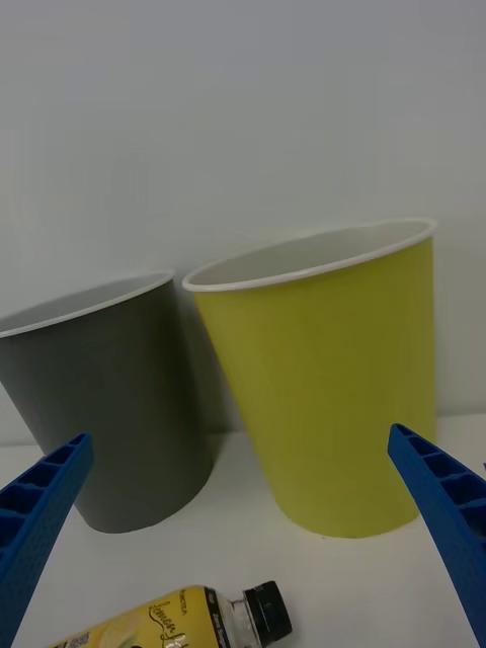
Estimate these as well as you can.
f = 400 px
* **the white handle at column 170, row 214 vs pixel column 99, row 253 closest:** Not in this picture
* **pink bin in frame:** N
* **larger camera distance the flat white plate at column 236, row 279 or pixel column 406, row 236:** No flat white plate visible
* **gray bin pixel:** column 101, row 405
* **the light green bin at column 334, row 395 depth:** 283 mm
